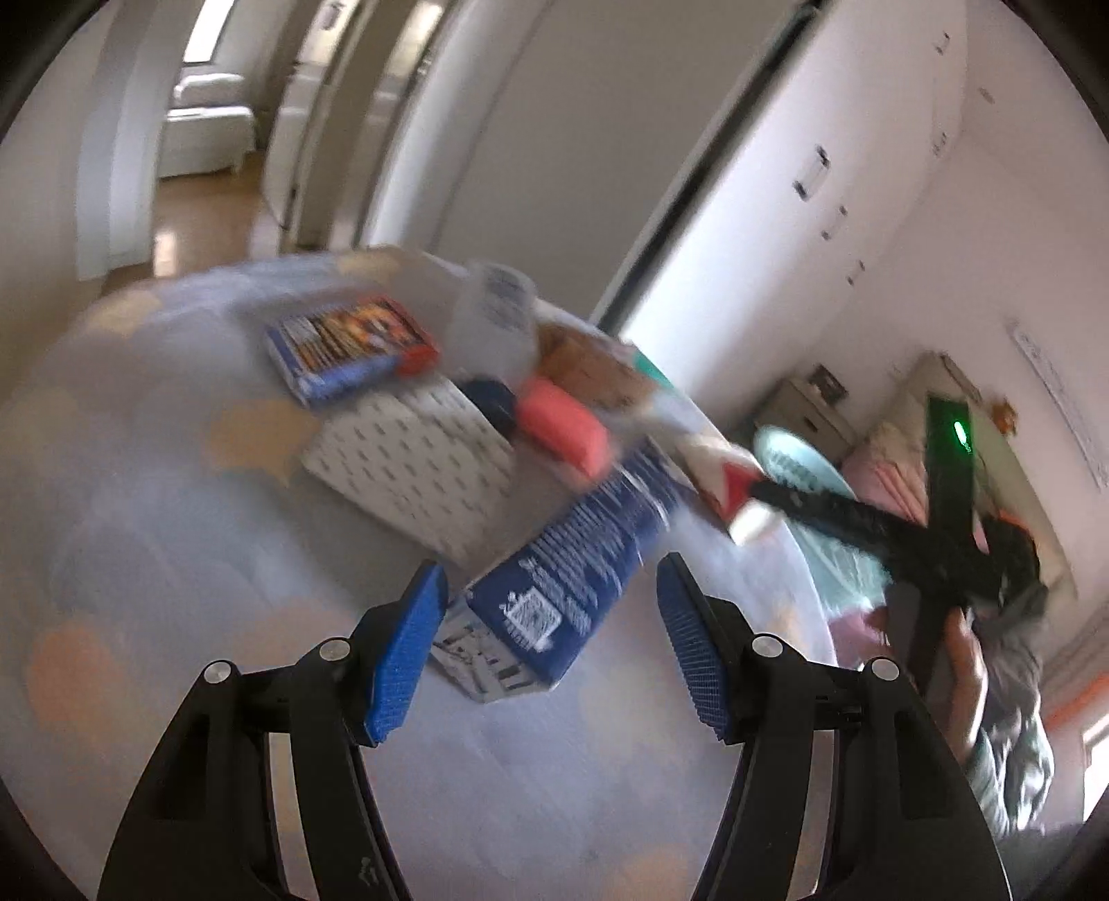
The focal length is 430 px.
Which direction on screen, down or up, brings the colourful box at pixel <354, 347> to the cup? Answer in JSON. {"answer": "down"}
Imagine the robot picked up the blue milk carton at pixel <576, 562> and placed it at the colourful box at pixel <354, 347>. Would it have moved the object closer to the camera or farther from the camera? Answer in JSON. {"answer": "farther"}
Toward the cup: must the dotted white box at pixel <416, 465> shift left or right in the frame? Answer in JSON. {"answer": "right"}
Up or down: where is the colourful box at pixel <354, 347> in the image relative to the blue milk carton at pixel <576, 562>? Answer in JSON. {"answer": "up"}
